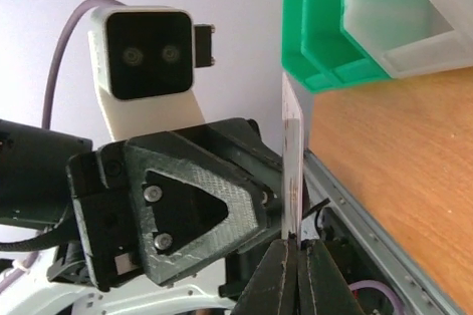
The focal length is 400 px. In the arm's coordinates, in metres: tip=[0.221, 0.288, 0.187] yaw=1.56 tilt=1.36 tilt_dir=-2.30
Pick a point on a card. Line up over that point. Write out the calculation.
Card: at (291, 152)
Spot straight below the gripper: right of the image
Offset right in the image: about 0.011 m, ignoring height (the point only appears left of the landing spot because of the viewpoint)
Offset up in the image: about 0.024 m
Image right, in the arm's axes = (cos(yaw), sin(yaw)) = (cos(1.56), sin(1.56)) = (0.011, 1.000)
Image up, in the arm's axes = (-sin(yaw), cos(yaw)) = (-1.000, 0.011)
Move = offset right * image right + offset up * image up = 0.011 * (0.011, 1.000) + 0.024 * (-1.000, 0.011) = (-0.024, 0.011) m
Goal = tip + move = (0.221, 0.288) + (-0.024, 0.011) = (0.197, 0.299) m
Distance to move = sqrt((-0.024)^2 + 0.011^2) = 0.026 m
Lined up before moving (within 0.02 m)? 0.026 >= 0.02, so no
